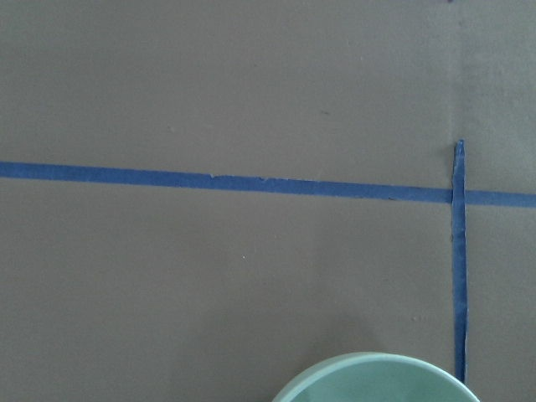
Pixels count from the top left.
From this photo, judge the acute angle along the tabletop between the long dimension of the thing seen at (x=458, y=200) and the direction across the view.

87°

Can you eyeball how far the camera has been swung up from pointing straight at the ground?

10°

